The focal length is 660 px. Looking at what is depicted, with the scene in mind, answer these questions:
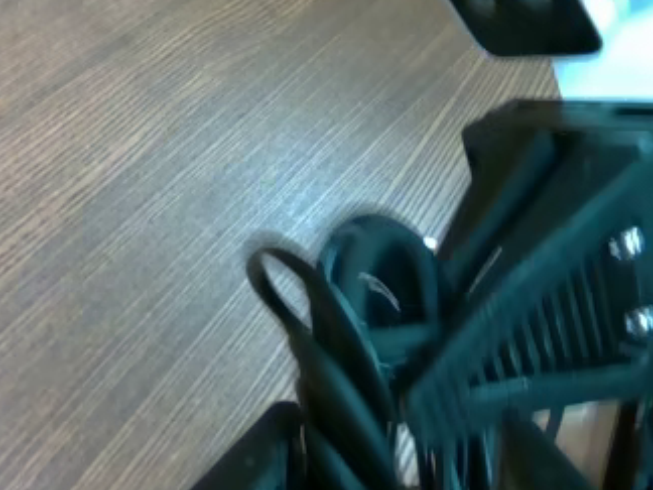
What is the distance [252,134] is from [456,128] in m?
0.161

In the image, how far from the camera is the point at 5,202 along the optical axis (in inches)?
12.40

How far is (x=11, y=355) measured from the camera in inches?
11.61

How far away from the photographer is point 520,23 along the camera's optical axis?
151 millimetres

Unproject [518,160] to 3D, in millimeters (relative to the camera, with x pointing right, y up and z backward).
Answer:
(47, 20, -153)

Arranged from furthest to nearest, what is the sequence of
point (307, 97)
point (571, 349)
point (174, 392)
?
point (307, 97) > point (174, 392) > point (571, 349)

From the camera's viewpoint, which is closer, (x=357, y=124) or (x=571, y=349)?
(x=571, y=349)

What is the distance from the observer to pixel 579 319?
5.42 inches

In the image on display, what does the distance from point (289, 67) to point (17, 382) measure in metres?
0.236

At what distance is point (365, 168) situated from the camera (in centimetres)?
41.7

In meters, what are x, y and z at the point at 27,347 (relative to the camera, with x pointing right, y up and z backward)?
(-0.126, -0.043, -0.299)

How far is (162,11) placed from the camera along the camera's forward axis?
38.9 cm

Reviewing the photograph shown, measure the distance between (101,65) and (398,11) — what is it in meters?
0.229

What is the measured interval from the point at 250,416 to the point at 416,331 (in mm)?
217

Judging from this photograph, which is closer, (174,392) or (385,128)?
(174,392)

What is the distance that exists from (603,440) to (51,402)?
0.336m

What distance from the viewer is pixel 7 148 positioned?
32.3 cm

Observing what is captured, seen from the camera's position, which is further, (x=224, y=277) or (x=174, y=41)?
(x=174, y=41)

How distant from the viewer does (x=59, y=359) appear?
0.993 ft

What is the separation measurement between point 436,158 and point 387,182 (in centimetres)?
5.0

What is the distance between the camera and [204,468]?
1.027ft

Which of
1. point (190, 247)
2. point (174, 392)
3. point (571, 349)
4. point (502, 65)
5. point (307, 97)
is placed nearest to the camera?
point (571, 349)

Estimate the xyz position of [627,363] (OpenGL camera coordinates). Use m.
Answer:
(0.069, -0.027, -0.144)
